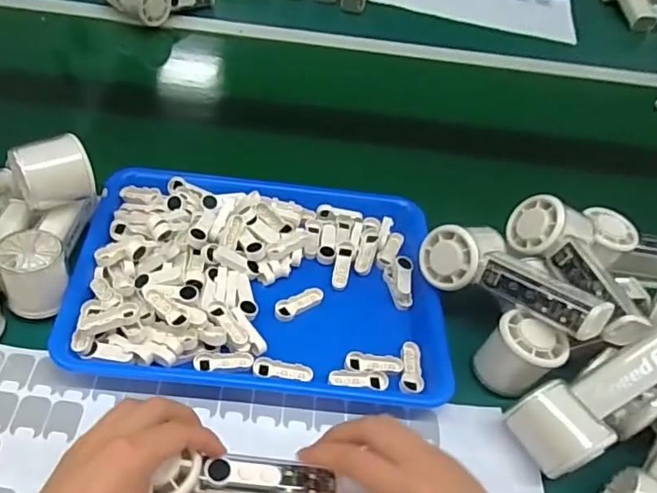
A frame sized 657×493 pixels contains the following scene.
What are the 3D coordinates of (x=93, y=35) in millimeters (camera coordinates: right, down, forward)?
(-487, -429, 1077)

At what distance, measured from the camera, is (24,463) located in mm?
340

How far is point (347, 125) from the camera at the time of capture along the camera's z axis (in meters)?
1.29

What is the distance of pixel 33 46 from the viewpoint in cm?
102.2

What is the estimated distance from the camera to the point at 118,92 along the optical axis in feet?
3.86

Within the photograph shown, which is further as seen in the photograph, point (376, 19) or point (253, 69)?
point (253, 69)

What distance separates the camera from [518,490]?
41.1cm

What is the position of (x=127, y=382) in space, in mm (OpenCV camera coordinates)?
(-165, 111, 396)

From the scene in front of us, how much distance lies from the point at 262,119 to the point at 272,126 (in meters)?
0.03

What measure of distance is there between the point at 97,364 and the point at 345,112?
996 millimetres

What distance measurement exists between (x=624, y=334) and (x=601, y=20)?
877 mm

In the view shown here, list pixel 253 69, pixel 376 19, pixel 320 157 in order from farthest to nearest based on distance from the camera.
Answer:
pixel 320 157, pixel 253 69, pixel 376 19

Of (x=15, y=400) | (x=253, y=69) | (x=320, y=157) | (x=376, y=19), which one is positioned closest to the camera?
(x=15, y=400)

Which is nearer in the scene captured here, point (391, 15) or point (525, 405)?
point (525, 405)

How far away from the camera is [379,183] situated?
53.39 inches

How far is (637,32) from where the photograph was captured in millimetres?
1094

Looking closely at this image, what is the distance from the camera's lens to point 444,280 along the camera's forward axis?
0.49 metres

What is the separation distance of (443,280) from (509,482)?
0.18 m

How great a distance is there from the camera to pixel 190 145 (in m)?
1.29

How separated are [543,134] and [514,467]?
923 millimetres

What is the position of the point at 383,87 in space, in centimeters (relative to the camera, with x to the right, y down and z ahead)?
(11.2, -34.7, 125.2)

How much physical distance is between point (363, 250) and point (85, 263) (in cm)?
27.1

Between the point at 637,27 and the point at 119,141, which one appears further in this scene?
the point at 119,141
